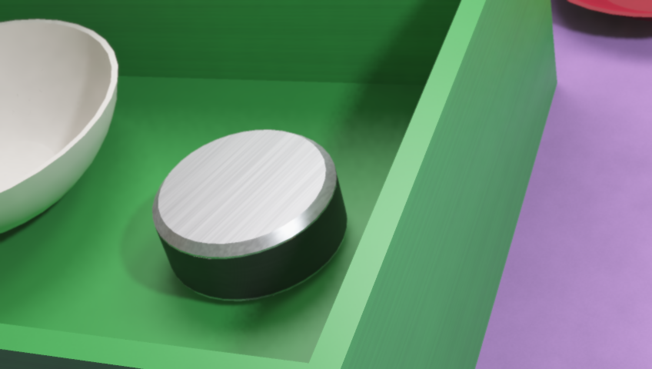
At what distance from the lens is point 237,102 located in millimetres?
615

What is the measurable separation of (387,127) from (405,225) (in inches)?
8.97

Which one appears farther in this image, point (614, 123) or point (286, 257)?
point (614, 123)

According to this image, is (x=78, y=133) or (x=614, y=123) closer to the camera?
(x=614, y=123)

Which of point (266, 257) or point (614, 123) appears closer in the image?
point (266, 257)

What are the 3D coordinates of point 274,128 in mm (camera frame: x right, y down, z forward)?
(-27, -29, 590)

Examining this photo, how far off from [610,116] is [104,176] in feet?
0.85

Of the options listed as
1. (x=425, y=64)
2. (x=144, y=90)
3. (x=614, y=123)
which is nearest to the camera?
(x=614, y=123)

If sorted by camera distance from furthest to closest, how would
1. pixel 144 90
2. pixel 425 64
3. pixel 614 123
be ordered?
pixel 144 90
pixel 425 64
pixel 614 123

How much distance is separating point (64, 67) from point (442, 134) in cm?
30.8

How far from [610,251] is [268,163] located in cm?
15.5

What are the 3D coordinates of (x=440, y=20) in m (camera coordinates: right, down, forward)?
(0.057, -0.082, 0.562)

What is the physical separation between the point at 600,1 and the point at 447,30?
0.10 m

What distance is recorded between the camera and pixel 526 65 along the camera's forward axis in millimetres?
501

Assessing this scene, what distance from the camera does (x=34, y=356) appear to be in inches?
12.98

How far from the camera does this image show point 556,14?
623mm

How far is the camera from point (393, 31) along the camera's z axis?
1.888ft

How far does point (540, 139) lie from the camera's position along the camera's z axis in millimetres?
542

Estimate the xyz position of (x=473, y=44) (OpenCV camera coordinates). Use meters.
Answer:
(0.054, -0.051, 0.411)

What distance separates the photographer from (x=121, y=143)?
0.61m

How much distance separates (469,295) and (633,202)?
0.370ft

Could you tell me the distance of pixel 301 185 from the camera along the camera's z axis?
49.4 centimetres

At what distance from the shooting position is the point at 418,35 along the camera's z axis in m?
0.57
